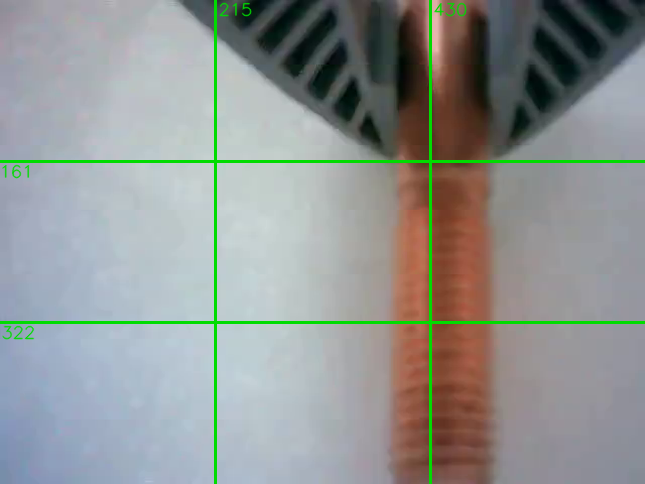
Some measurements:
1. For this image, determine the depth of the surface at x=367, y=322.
Approx. 133 mm.
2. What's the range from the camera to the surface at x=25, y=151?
Approx. 112 mm.
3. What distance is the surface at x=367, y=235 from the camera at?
Approx. 118 mm.
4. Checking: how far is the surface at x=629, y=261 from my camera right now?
Approx. 117 mm.
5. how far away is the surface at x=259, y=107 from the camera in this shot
Approx. 105 mm.
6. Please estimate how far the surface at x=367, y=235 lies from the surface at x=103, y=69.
Approx. 73 mm.
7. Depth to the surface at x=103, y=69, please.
Approx. 103 mm.
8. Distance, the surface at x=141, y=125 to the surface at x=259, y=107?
Approx. 29 mm.
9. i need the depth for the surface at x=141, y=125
Approx. 108 mm.
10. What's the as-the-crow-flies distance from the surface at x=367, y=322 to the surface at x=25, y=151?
Approx. 99 mm.
